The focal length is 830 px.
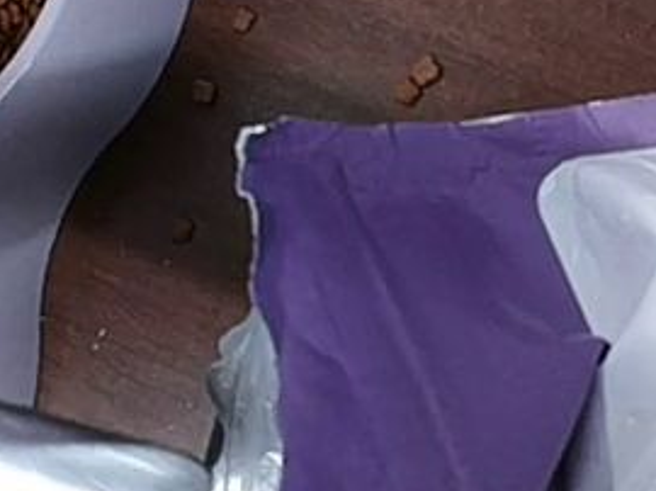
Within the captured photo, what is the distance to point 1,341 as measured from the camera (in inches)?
11.37

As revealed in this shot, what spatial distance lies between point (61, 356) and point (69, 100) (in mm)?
97

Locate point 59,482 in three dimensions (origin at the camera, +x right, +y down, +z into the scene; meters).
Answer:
(-0.053, 0.046, 0.151)

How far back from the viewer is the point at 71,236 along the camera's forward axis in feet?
0.99

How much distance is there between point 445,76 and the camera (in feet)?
0.85

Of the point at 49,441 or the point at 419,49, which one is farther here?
the point at 419,49

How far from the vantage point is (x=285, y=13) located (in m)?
0.28

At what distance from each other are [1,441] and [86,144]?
167mm

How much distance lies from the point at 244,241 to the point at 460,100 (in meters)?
0.09

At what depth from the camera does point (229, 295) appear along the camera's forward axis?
0.917ft

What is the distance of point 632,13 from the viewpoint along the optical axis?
9.47 inches

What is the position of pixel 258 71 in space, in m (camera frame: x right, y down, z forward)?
(-0.024, -0.060, 0.281)

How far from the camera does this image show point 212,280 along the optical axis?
282mm

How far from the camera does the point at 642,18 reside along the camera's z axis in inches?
9.43

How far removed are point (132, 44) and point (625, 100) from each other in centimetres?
16.5

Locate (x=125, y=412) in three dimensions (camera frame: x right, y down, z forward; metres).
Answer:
(-0.074, 0.060, 0.291)

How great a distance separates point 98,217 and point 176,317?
0.163ft

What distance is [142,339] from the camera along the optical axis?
0.29 m

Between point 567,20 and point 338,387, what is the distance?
0.614ft
